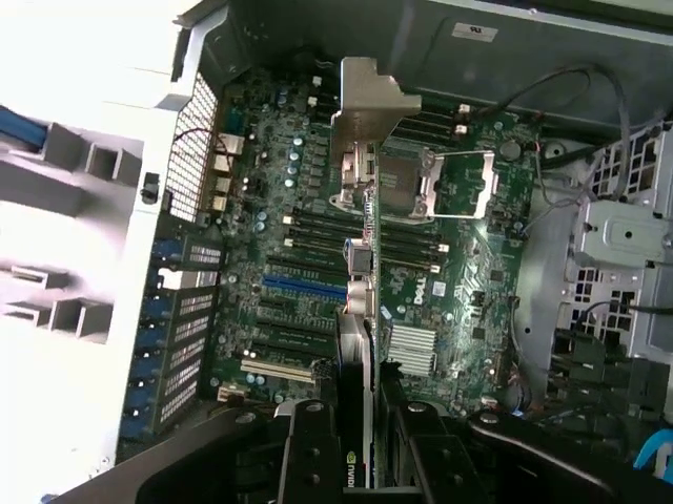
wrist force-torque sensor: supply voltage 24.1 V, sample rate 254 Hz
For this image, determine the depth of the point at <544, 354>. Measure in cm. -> Roughly 41.4 cm.
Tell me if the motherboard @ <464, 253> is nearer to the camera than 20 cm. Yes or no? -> No.
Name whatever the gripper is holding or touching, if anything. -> An NVIDIA graphics card
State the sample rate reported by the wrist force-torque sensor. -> The wrist force-torque sensor's sample rate is 254 Hz.
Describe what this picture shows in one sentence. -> A black gripper holds an NVIDIA graphics card above the green Dell motherboard inside an open computer case.
